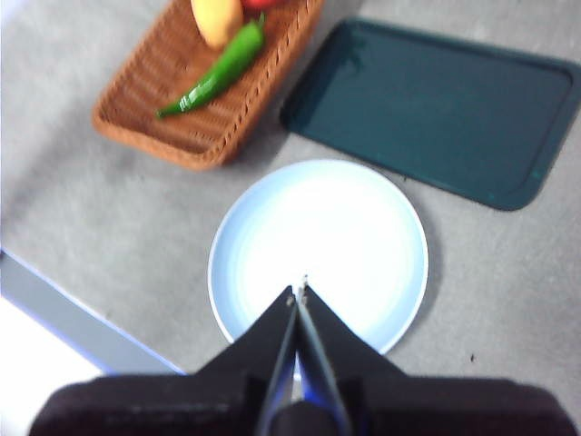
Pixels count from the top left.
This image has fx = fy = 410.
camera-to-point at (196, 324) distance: 39.4 centimeters
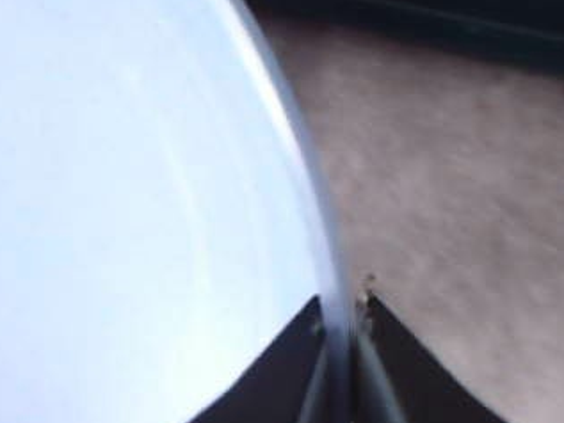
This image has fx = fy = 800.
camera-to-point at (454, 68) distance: 25.0 centimeters
